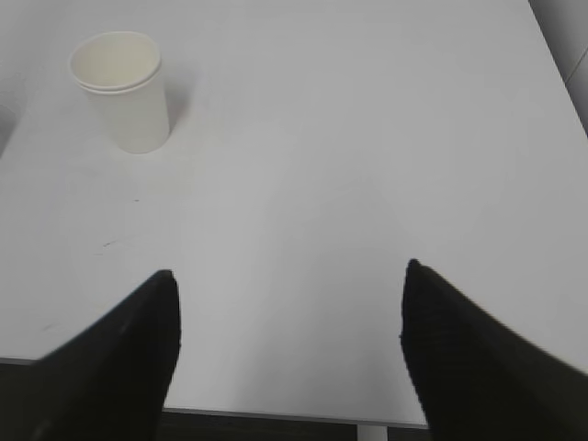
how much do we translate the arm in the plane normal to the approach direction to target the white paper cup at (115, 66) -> Left by 151 mm, up by 17 mm
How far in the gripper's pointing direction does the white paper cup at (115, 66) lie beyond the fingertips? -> 323 mm
